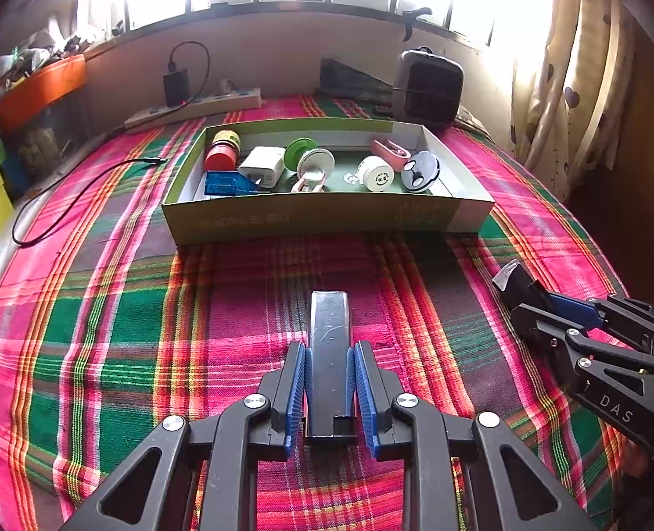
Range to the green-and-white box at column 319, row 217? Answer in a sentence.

The z-distance from the camera to the green-and-white box at column 319, row 217 is 173 mm.

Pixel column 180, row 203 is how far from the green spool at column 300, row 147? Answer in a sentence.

The distance separating the green spool at column 300, row 147 and pixel column 180, row 203 is roughly 117 mm.

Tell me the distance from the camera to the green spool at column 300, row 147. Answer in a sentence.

In camera coordinates, the green spool at column 300, row 147 has a depth of 218 mm.

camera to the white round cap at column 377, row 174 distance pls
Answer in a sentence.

The range from the camera to the white round cap at column 377, row 174 is 212 mm.

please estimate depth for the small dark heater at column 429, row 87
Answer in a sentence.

The z-distance from the camera to the small dark heater at column 429, row 87 is 340 mm.

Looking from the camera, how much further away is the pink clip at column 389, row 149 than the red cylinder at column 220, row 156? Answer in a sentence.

The pink clip at column 389, row 149 is more remote from the camera than the red cylinder at column 220, row 156 by 62 mm.

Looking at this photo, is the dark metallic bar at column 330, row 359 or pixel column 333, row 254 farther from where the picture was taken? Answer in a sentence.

Of the pair the dark metallic bar at column 330, row 359 and pixel column 333, row 254, the one farther out is pixel column 333, row 254.

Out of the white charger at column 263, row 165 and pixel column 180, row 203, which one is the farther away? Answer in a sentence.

Measured from the camera, the farther of the white charger at column 263, row 165 and pixel column 180, row 203 is the white charger at column 263, row 165.

